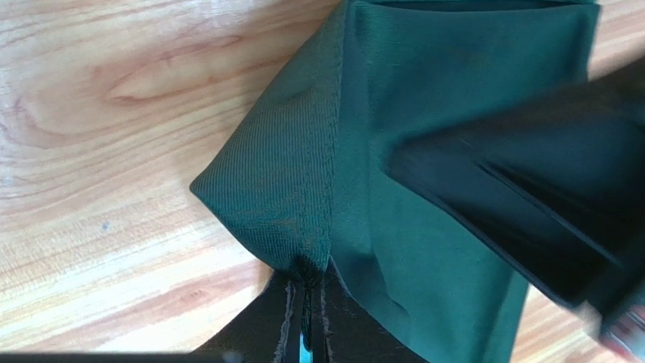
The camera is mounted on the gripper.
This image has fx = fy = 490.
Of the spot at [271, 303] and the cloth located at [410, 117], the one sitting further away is the cloth located at [410, 117].
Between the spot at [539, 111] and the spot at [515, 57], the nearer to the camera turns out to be the spot at [539, 111].
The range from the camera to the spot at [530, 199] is 5.9 inches.
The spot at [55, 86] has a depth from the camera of 5.9 inches.
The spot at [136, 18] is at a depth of 6.0 inches.
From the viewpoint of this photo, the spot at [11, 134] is 5.9 inches away.
